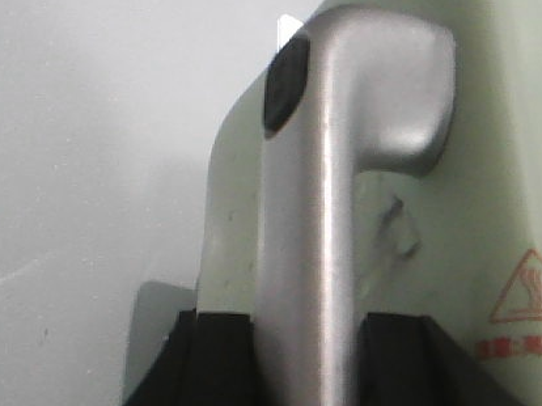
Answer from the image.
**Question:** Say which is more distant from the camera: the surface at [234, 197] or the surface at [386, 221].
**Answer:** The surface at [234, 197]

**Question:** What distance is the surface at [98, 177] from the camera at? (Unit: inches)
**Answer:** 13.4 in

**Question:** If you stretched a string from the surface at [386, 221] straight to the surface at [384, 304], how long would it be? (Unit: inches)
**Answer:** 0.7 in

